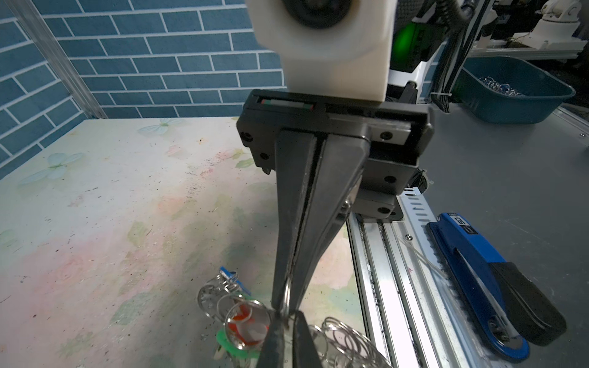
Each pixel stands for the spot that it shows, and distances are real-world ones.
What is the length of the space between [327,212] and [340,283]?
0.205 m

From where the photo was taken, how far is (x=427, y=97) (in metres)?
0.583

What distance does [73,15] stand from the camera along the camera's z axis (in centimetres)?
49.2

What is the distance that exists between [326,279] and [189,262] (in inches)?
7.58

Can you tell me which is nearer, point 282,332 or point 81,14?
point 282,332

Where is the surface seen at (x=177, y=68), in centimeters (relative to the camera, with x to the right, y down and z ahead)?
(-29.6, -33.7, 56.0)

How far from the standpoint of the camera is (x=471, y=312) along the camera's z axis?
235 mm

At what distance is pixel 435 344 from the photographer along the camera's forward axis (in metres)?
0.220

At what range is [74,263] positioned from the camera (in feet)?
0.984

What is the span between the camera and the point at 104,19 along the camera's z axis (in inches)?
19.49

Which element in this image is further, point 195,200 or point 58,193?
point 58,193

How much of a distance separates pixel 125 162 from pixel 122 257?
0.249m

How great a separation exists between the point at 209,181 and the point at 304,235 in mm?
356

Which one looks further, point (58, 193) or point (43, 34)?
point (43, 34)

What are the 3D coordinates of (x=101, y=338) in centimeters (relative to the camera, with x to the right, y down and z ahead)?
(-21.2, 14.6, 23.6)

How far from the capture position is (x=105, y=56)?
54.8cm

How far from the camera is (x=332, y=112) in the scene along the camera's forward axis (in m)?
0.107
